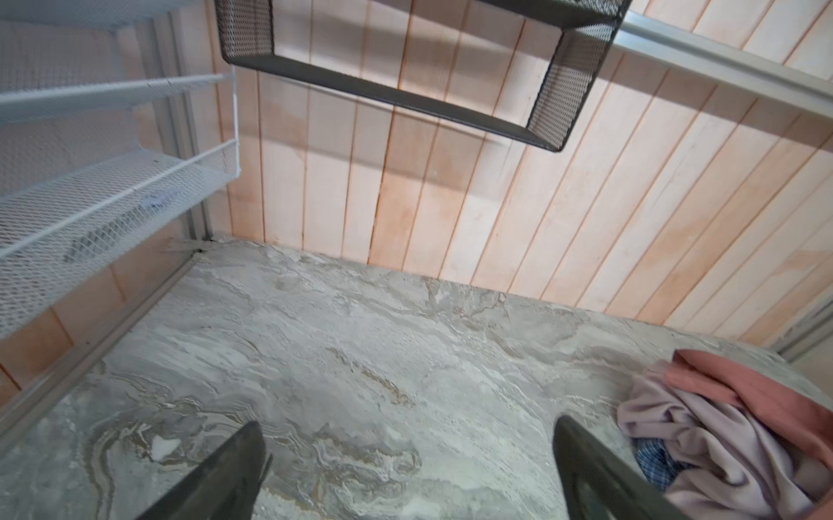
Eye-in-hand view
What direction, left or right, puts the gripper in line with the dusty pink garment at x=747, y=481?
right
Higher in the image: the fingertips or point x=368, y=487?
the fingertips
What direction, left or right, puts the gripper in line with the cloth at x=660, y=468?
right
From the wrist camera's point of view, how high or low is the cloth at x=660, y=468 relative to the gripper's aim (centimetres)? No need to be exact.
down 24
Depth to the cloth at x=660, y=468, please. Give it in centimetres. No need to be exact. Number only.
32
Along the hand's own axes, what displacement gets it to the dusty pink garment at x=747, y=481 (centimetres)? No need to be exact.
right 30, then down 18, then forward 8
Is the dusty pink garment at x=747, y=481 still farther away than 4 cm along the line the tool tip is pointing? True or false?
true
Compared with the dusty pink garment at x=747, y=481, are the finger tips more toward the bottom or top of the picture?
top
